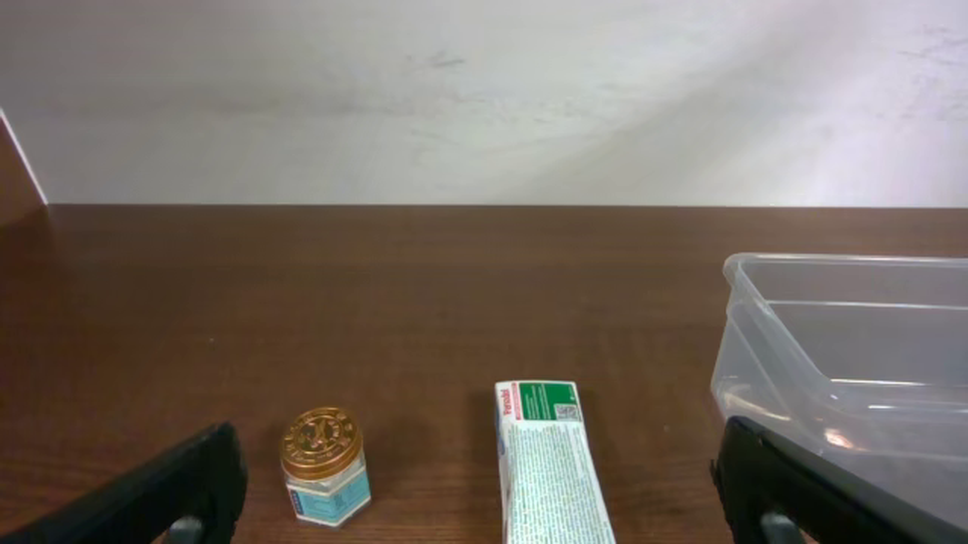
Which side edge of the image is the container at (841, 363) not close to, right or left? Format: JSON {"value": "left"}
Would lifting the jar straight up in the picture leave it on the left side of the image? Format: JSON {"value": "yes"}
